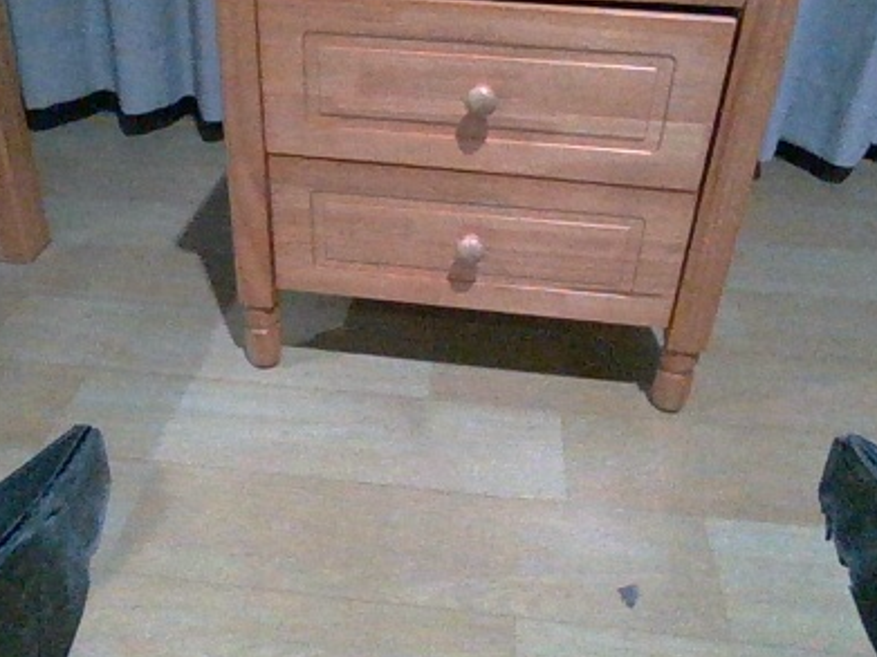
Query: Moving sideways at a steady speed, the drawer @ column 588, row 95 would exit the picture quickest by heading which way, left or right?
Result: right
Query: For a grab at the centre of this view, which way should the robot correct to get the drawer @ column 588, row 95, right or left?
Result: right
